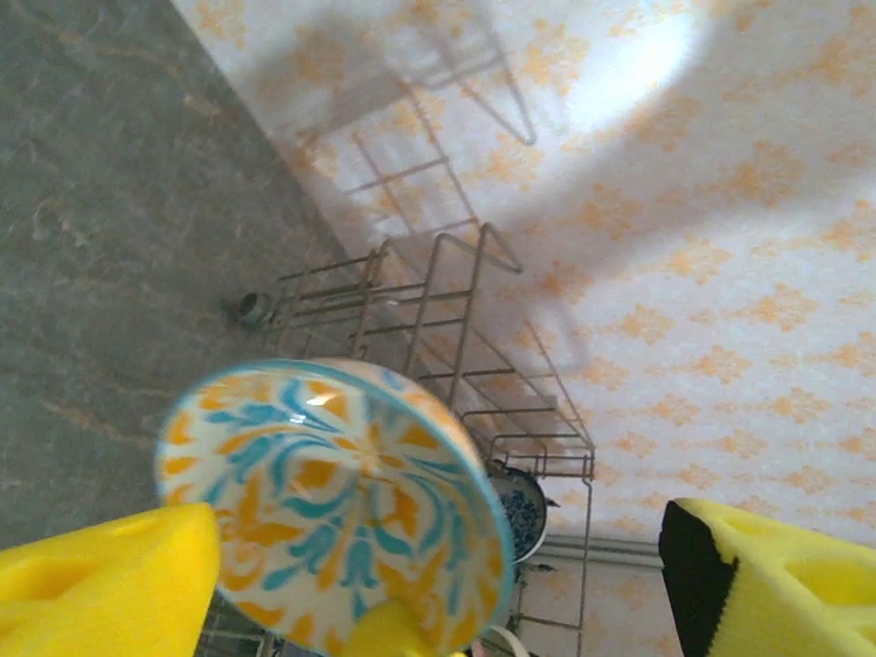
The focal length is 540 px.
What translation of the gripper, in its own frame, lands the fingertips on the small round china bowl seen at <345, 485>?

Left by 38 millimetres, down by 82 millimetres and forward by 102 millimetres

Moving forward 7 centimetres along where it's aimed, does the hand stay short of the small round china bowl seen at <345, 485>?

Yes

